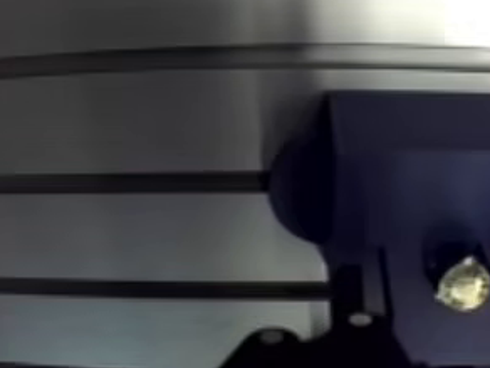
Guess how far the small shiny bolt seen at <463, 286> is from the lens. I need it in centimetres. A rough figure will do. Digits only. 18
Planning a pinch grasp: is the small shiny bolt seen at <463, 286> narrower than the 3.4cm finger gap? Yep.
